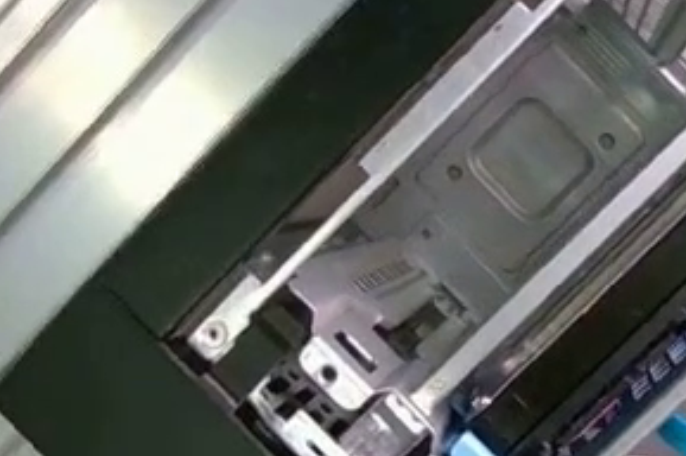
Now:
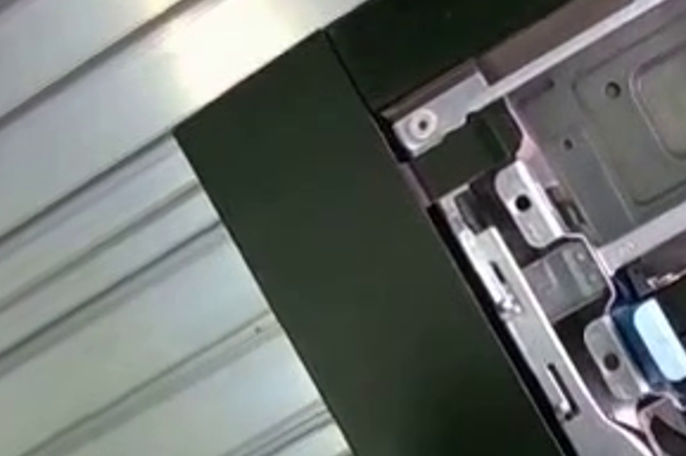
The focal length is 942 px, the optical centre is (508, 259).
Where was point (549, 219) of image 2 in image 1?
[357, 380]
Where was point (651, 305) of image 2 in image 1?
[468, 437]
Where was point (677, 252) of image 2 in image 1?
[495, 368]
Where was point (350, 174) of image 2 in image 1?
[156, 399]
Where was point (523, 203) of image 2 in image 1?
[329, 372]
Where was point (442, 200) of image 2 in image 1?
[250, 396]
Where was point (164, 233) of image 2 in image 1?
hidden
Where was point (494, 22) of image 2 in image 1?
[246, 231]
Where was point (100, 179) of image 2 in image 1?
hidden
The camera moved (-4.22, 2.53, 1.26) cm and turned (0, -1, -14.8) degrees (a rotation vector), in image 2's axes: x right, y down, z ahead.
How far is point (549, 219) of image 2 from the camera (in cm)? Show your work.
Same point in image 1: (357, 380)
Lens distortion: small
Without the rotation = (357, 380) rotated by (0, 1, 14.8) degrees = (348, 339)
Parallax in x = 348 − 549 = -201 px
Pixels from centre = 348 − 508 = -160 px
Depth = (focal length × move right − pixels from centre × move ahead) / parallax = (942 × (-4.22) − (-160) × 1.26) / (-201) = (-3975.24 − (-201.6)) / (-201) = -3773.64 / (-201) = 18.8 cm
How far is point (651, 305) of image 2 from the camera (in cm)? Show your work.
Same point in image 1: (468, 437)
Lens distortion: small
Without the rotation = (468, 437) rotated by (0, 1, 14.8) degrees = (440, 423)
Parallax in x = 440 − 651 = -211 px
Pixels from centre = 440 − 508 = -68 px
Depth = (focal length × move right − pixels from centre × move ahead) / parallax = (942 × (-4.22) − (-68) × 1.26) / (-211) = (-3975.24 − (-85.68)) / (-211) = -3889.56 / (-211) = 18.4 cm
